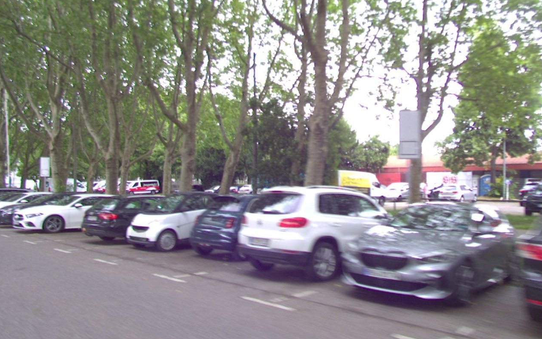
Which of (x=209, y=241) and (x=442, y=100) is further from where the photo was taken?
(x=442, y=100)

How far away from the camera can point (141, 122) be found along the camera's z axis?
43.7 m

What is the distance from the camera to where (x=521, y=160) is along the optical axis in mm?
39071

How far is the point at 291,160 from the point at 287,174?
2.43 feet

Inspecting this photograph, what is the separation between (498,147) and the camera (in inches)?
1279

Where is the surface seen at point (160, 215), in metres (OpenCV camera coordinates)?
(-2.82, 1.17, 11.30)

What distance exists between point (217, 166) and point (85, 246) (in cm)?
4788

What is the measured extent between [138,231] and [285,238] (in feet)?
18.5

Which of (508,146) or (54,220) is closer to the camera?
(54,220)

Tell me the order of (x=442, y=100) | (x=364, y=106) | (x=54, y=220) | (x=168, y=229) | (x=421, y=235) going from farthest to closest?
(x=364, y=106)
(x=442, y=100)
(x=54, y=220)
(x=168, y=229)
(x=421, y=235)

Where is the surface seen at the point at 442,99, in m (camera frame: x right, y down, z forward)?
(8.24, -3.27, 19.95)

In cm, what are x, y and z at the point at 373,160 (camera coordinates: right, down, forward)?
(1100, -98, 4480)

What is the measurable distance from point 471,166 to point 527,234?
130 feet

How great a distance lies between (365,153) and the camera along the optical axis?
45.5m

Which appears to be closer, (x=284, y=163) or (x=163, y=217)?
(x=163, y=217)

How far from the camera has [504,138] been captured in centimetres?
3239

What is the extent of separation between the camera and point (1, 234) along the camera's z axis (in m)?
15.9

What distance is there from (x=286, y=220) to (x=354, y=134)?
1790cm

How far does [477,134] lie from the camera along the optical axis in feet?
110

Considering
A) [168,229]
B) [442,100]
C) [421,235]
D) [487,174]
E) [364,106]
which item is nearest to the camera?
[421,235]

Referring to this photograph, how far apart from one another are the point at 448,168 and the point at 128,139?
2800cm

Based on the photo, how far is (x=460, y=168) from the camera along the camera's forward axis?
36986 millimetres

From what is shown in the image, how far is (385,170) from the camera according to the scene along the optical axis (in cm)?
4759
